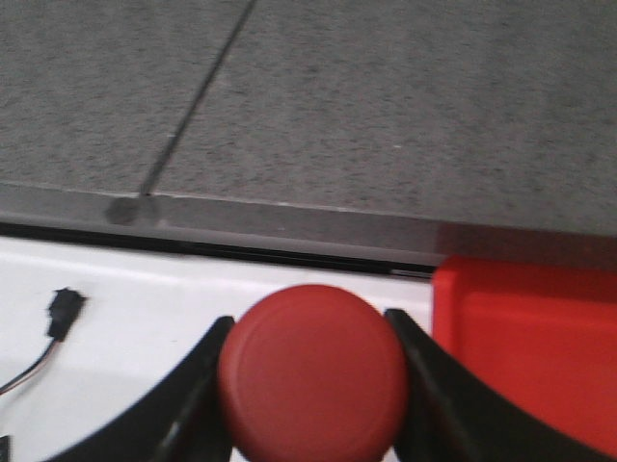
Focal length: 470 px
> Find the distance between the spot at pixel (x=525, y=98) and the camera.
35.0 cm
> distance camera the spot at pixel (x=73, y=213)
36.7 cm
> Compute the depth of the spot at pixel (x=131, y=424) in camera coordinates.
7.1 cm
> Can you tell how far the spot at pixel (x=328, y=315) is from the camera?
9.1 cm
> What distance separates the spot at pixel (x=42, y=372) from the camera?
36.1 cm
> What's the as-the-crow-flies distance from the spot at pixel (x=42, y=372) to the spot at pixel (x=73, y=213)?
12.2 cm
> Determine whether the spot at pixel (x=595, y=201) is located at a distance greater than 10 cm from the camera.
yes
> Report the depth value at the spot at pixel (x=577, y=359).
31.9 cm
